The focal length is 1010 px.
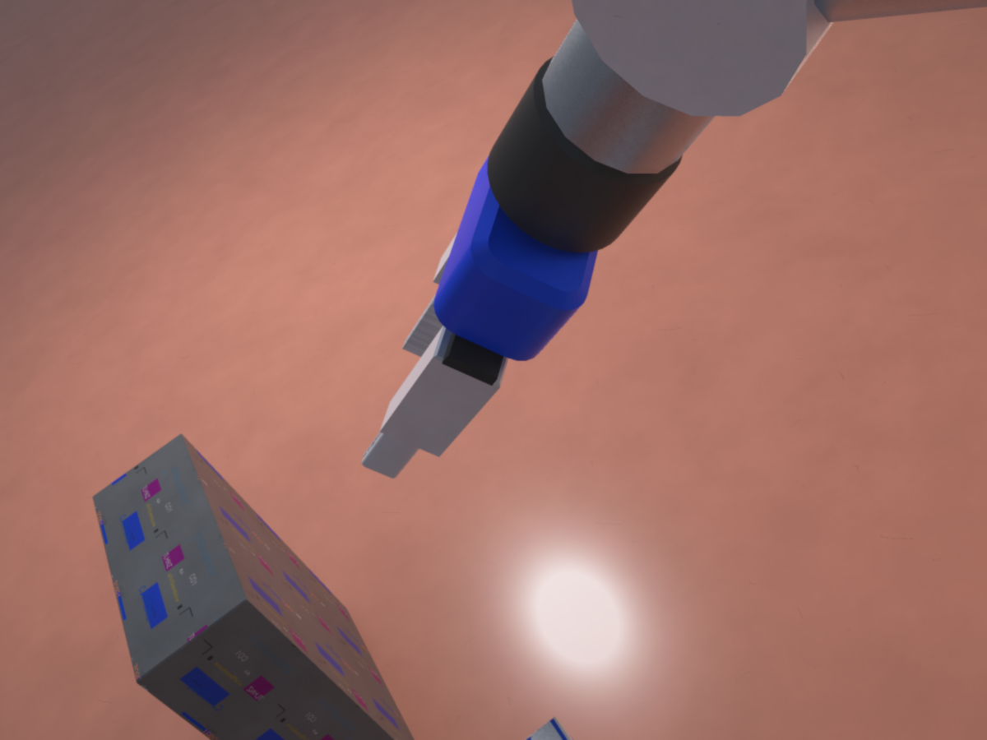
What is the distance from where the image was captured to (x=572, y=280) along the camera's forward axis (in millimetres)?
335

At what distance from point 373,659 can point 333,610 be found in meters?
0.045

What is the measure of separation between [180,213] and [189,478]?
86.7 centimetres

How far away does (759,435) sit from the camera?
682 mm

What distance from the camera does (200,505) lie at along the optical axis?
0.548m

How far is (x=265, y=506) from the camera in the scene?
85.0 centimetres

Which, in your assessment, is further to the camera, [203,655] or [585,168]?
[203,655]

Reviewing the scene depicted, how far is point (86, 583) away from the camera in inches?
34.66

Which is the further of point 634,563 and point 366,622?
point 366,622

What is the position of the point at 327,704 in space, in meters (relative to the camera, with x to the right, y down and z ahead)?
(-0.088, 0.178, 0.538)

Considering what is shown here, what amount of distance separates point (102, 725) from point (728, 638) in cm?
47.1

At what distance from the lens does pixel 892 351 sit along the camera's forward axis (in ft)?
2.245

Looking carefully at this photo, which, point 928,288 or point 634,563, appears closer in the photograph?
point 634,563

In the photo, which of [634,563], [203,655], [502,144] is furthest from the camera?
[634,563]

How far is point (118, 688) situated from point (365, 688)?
280 mm

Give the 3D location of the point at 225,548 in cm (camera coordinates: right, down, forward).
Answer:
(-13.6, 9.1, 51.5)

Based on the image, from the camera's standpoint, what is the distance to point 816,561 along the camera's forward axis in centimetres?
59.9

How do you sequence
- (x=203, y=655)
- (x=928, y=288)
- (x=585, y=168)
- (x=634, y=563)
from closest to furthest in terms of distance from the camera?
(x=585, y=168), (x=203, y=655), (x=634, y=563), (x=928, y=288)

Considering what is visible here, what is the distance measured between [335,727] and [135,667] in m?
0.120

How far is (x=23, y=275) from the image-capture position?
1.438m

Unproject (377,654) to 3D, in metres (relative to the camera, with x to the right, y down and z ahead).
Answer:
(-0.079, 0.194, 0.690)

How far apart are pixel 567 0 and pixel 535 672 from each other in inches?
37.56

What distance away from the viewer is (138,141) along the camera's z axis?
162.9 centimetres
